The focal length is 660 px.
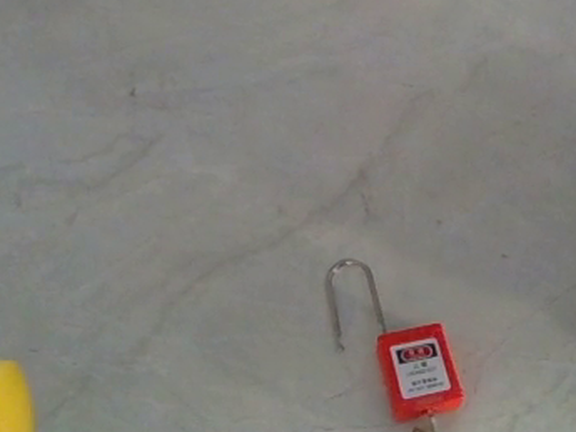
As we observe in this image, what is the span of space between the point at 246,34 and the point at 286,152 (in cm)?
12.4

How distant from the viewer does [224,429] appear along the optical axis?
0.384 metres

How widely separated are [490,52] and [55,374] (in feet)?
1.258

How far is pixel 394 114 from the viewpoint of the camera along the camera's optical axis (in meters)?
0.482

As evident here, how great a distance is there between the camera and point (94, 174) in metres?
0.476

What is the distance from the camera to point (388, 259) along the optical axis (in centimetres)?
42.5

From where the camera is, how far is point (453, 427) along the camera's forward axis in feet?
1.224

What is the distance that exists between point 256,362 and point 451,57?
279mm

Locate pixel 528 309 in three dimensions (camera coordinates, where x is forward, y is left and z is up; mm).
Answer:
(401, -150, -58)

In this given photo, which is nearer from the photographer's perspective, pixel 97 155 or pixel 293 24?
pixel 97 155

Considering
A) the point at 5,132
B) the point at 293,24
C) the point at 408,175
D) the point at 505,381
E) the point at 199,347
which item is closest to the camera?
the point at 505,381

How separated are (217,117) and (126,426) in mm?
220

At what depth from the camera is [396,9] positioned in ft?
1.758

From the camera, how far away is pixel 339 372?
1.290 ft

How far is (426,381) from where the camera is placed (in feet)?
1.197

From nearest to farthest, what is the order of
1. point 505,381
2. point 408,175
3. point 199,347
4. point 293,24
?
1. point 505,381
2. point 199,347
3. point 408,175
4. point 293,24

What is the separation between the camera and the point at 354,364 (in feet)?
1.297

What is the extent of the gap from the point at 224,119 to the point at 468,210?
0.190m

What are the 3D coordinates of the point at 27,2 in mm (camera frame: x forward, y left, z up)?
(569, 222, 184)

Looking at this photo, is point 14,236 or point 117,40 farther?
point 117,40

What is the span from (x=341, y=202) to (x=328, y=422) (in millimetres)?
143

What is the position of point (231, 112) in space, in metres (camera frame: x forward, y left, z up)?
(0.494, 0.042, 0.078)

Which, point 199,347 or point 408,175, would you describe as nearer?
point 199,347
